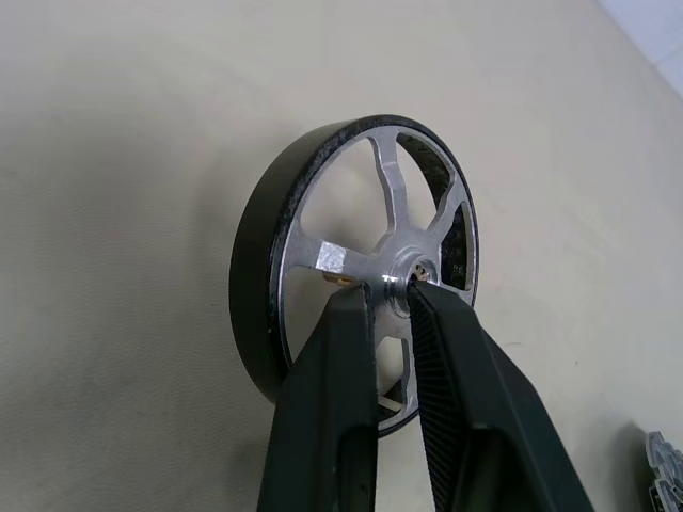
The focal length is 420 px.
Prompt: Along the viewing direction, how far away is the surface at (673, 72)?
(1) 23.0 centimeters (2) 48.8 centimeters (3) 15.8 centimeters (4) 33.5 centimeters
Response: (2) 48.8 centimeters

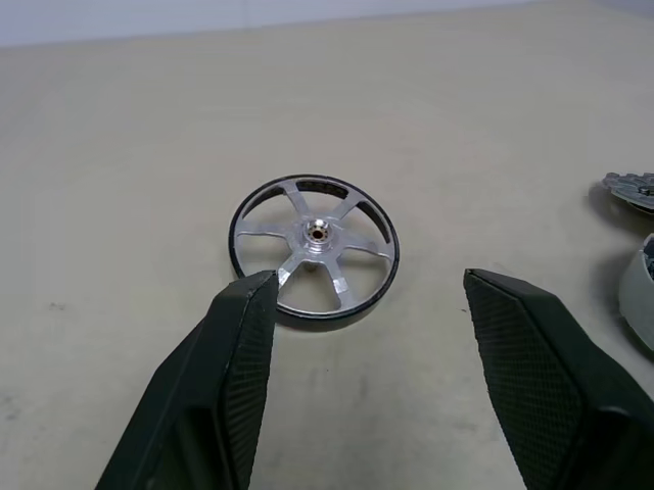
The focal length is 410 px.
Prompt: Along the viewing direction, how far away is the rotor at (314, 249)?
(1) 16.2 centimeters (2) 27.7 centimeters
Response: (1) 16.2 centimeters

